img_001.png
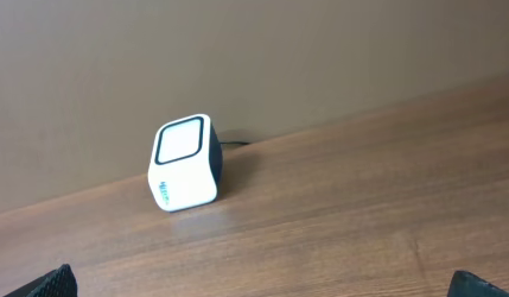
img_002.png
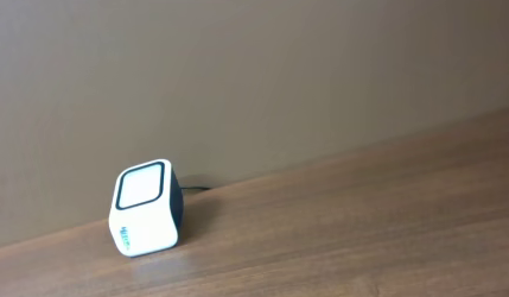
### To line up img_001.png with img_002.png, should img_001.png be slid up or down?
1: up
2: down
2

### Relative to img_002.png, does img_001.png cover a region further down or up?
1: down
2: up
1

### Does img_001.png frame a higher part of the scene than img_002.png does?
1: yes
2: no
2

